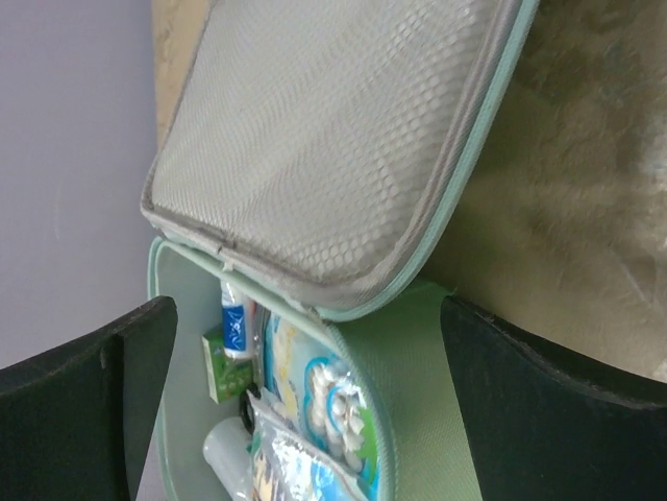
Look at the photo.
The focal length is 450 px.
the point at (213, 134) depth estimate = 25.8 centimetres.
the point at (641, 93) depth from viewpoint = 15.2 centimetres.
real distance the point at (63, 282) to the point at (398, 229) = 54.6 centimetres.
measured distance the point at (13, 455) to the point at (213, 134) = 21.7 centimetres.
the point at (462, 254) or the point at (13, 455) nearer camera = The point at (13, 455).
nearer to lens (the point at (63, 282) / the point at (398, 229)) = The point at (398, 229).
the point at (321, 38) distance from viewpoint = 20.0 centimetres.
